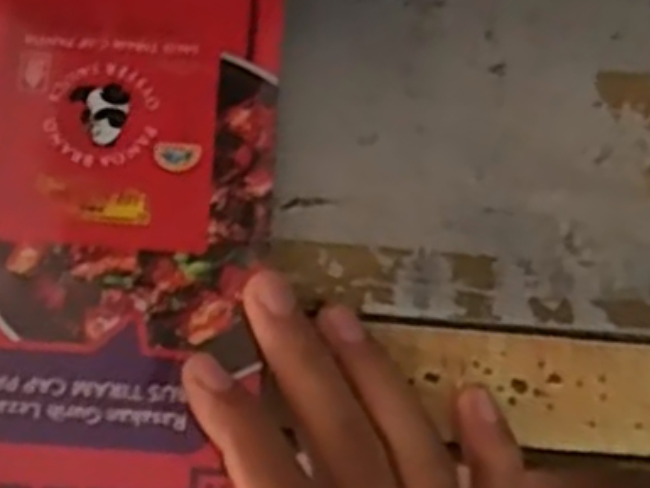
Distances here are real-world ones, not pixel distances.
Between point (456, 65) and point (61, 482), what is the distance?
179 mm

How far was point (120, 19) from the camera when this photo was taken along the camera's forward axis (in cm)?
35.8

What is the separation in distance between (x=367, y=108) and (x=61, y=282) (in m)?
0.110

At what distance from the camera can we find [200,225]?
338 mm

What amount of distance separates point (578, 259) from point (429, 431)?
0.232 ft

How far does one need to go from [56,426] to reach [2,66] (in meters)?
0.116

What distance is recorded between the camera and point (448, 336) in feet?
1.122

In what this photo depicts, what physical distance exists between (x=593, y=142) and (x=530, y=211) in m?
0.032

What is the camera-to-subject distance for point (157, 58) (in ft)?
1.166

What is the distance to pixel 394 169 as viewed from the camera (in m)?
0.355

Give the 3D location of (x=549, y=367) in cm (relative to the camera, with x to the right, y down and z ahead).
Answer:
(6.5, 3.6, 34.2)

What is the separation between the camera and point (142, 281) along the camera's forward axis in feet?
1.083

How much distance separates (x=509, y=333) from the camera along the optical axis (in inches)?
13.52

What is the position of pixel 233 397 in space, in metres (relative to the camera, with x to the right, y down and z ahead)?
(-0.025, 0.042, 0.309)

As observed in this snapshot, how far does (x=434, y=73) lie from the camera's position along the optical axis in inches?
14.47

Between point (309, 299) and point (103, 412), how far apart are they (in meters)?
0.068

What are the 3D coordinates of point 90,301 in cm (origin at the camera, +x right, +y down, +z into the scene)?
(-6.9, 1.7, 32.6)

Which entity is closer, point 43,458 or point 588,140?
point 43,458

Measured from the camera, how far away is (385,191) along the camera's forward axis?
13.86 inches
